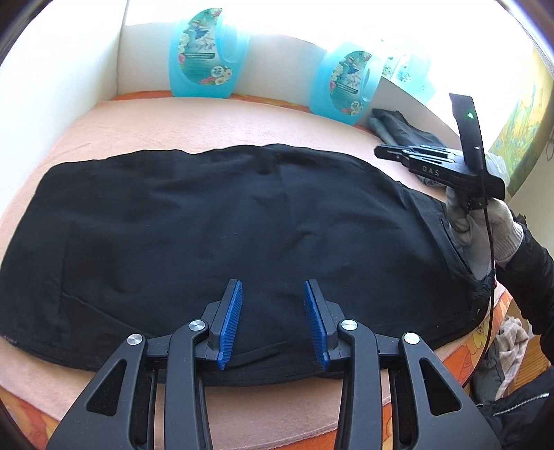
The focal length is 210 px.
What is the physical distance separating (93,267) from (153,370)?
0.10 meters

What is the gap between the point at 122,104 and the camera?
30.1 cm

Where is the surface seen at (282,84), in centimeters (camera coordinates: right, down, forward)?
(2.6, -35.4, 43.9)

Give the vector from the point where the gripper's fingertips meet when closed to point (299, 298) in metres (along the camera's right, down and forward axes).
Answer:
(0.020, 0.015, 0.018)

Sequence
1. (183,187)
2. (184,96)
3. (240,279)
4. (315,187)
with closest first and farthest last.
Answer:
(240,279)
(183,187)
(315,187)
(184,96)

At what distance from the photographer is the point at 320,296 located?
0.322 ft

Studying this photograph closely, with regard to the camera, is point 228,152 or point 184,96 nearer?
point 228,152

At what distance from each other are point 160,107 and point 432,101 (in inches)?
35.62

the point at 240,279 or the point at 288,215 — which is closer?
the point at 240,279

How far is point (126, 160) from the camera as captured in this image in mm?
183

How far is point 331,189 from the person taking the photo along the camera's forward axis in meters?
0.22

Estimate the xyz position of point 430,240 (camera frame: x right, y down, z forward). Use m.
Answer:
(0.207, 0.015, 0.223)

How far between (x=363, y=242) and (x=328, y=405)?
0.14 metres

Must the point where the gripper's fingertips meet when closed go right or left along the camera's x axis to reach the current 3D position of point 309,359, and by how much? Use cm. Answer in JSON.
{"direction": "right", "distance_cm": 2.5}

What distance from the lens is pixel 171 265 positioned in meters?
0.14

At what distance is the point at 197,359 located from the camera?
63 mm

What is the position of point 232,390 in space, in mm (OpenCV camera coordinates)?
(-23, 95, 97)

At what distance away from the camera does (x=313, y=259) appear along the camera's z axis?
16.9cm

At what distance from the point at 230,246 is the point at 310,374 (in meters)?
0.11

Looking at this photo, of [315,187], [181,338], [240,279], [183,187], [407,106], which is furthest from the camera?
[407,106]

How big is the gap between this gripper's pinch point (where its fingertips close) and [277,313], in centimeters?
2.4

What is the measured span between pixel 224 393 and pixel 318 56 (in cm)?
59.7

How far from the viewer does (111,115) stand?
263 millimetres

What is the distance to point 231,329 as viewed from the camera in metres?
0.09

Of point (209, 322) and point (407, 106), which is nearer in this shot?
point (209, 322)

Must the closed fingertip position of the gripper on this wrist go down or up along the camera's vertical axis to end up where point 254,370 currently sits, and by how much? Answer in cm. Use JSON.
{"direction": "down", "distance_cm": 5.0}

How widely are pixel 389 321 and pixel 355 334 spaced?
11.6cm
